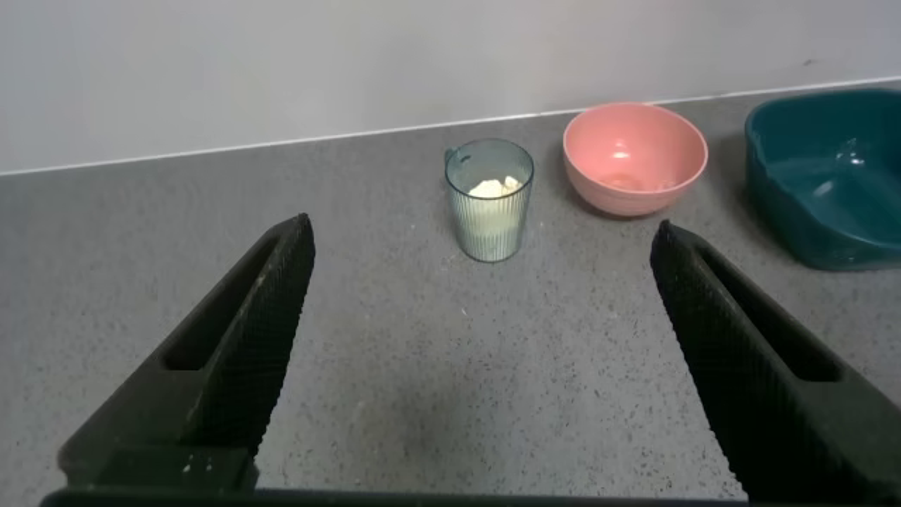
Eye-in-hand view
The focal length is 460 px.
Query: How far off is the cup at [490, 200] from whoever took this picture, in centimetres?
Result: The depth is 40.7 cm.
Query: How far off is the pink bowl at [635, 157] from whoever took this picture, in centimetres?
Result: The depth is 53.7 cm.
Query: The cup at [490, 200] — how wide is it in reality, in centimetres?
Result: Just about 7.3 cm.
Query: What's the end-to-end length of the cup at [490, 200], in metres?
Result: Maybe 0.129 m.
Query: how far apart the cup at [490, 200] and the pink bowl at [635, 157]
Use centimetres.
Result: 23.7 cm
